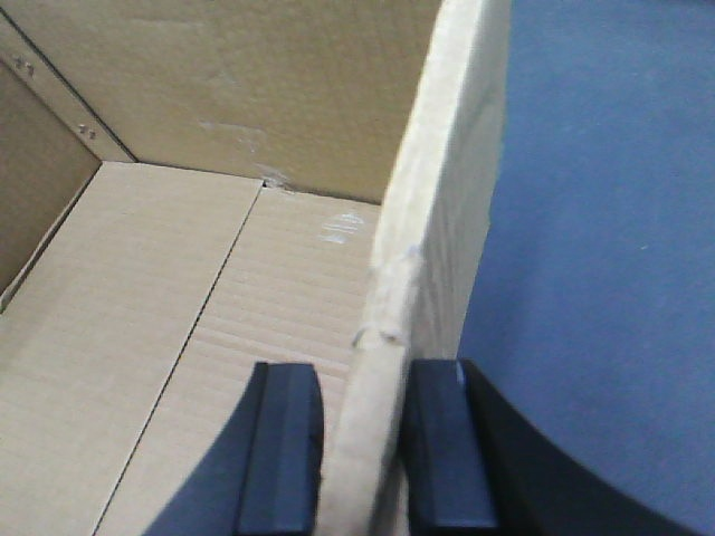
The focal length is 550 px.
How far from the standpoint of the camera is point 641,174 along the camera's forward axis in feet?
1.906

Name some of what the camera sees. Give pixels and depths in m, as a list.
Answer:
- belt [603,223]: 0.552 m

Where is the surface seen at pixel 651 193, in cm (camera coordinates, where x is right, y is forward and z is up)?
(29.8, 56.4, 5.8)

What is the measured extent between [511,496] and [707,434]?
17.83 inches

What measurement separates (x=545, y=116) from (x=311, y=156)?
1.396 feet

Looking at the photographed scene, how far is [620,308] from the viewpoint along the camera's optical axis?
0.499 m

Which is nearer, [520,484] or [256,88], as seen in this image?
[520,484]

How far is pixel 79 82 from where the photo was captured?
341 millimetres

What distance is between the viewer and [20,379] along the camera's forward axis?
0.339 metres

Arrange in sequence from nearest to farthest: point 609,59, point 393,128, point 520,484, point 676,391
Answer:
point 520,484 → point 393,128 → point 676,391 → point 609,59

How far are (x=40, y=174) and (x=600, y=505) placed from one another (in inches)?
16.02

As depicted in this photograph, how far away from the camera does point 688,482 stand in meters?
0.413

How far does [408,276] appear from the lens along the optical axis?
0.094 meters

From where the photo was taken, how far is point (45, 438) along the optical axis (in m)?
0.313

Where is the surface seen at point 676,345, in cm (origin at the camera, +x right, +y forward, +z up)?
(27.0, 47.1, -8.1)

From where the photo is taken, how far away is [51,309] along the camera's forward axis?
0.360 meters

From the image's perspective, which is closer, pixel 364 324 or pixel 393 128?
pixel 364 324

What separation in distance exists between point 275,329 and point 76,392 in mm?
123
